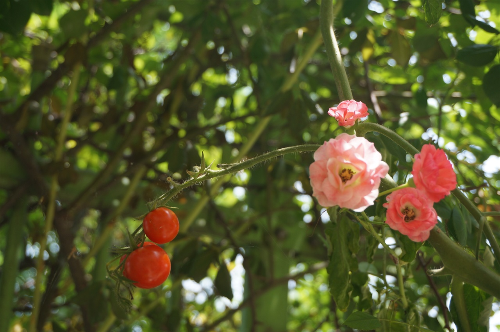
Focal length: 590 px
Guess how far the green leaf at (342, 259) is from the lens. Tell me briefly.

It's 36.7 centimetres away.

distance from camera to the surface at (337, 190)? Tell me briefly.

The surface at (337, 190) sits about 29.3 centimetres away.

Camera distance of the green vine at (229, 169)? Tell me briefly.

Maybe 32.7 centimetres.

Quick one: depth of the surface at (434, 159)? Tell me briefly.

Close to 30.2 centimetres.

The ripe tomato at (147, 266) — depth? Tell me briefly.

The camera is 35.0 centimetres from the ripe tomato at (147, 266).

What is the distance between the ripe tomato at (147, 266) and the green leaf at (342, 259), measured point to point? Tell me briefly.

roughly 11.9 centimetres

